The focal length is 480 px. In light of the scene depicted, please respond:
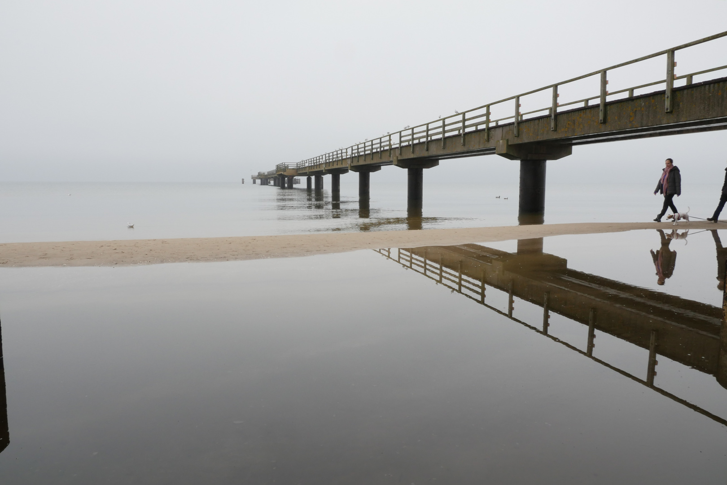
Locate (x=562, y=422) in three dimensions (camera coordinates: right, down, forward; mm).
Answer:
(1244, 1123, 3020)

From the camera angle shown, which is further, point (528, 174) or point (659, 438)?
point (528, 174)

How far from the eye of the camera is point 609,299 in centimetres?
614

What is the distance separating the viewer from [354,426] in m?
2.97

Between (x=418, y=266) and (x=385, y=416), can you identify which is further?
(x=418, y=266)

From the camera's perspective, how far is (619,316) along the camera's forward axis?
17.5 ft

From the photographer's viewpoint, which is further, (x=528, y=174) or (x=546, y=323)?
(x=528, y=174)

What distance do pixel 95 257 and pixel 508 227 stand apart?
1137 centimetres

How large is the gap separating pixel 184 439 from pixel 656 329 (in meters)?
4.54

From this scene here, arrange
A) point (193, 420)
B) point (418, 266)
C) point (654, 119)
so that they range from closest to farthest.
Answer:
point (193, 420) < point (418, 266) < point (654, 119)

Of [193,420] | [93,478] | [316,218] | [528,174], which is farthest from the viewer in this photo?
[316,218]

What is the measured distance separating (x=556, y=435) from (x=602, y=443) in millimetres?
247

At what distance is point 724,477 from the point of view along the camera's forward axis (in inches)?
97.0

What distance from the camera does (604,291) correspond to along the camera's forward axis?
260 inches

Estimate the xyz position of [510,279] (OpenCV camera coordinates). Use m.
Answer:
(2.24, 0.57, 7.33)

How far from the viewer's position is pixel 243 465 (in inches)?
103

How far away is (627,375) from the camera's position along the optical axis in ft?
12.3

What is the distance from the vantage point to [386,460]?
2627 mm

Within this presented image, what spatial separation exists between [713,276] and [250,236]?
1053 centimetres

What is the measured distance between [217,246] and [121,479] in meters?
9.10

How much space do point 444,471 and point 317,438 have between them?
2.47ft

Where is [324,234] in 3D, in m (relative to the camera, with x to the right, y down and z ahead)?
(-1.10, -0.23, 13.48)

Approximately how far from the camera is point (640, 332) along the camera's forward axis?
4820 mm
